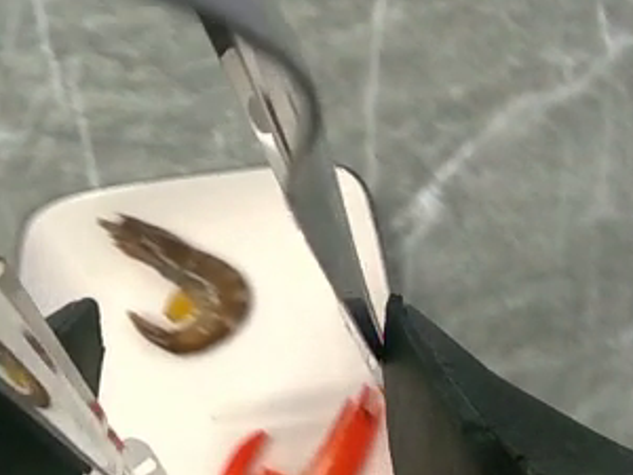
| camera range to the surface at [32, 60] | 436 mm |
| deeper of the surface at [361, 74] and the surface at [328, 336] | the surface at [361, 74] |
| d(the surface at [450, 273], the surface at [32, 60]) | 247 mm |
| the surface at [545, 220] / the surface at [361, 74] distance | 118 mm |
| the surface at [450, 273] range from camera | 374 mm |
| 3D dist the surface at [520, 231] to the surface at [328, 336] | 104 mm |
